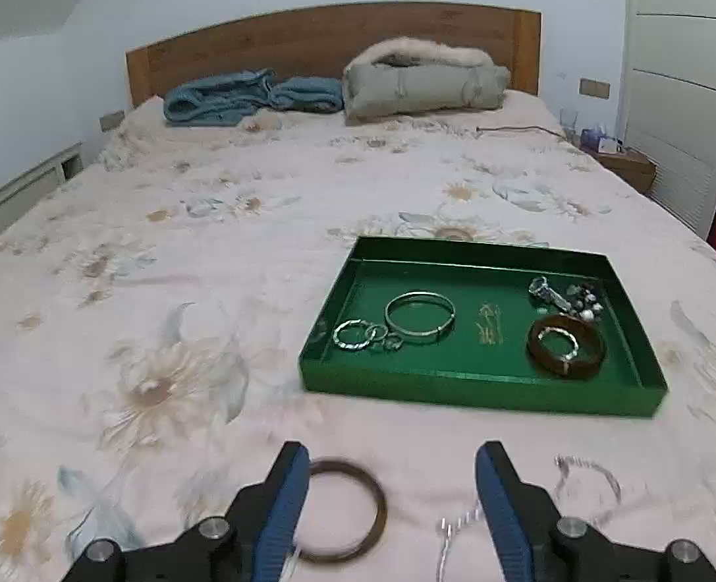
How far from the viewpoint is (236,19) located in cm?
143.6

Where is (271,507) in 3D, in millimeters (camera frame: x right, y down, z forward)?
(-21, 49, 82)

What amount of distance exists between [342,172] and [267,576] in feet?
2.648

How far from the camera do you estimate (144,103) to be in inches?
56.82

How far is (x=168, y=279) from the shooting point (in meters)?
0.495

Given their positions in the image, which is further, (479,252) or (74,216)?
(74,216)

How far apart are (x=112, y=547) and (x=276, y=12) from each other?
1.881m

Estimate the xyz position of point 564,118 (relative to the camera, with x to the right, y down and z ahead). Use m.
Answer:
(0.886, -0.798, 1.514)

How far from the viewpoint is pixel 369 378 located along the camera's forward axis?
0.980ft

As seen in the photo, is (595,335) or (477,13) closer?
(595,335)

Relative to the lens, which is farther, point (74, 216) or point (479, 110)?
point (479, 110)

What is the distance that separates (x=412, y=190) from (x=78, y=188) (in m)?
1.091

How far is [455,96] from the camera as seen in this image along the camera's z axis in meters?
1.167

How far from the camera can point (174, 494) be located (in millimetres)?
239

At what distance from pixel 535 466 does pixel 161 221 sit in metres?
0.712

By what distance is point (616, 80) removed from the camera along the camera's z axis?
148.7 cm

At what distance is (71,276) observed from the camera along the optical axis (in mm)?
559

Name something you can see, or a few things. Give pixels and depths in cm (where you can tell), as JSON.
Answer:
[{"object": "tray", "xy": [465, 390], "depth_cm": 28.3}, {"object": "brown bangle", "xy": [341, 512]}, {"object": "bed", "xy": [136, 268], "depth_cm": 53.7}]
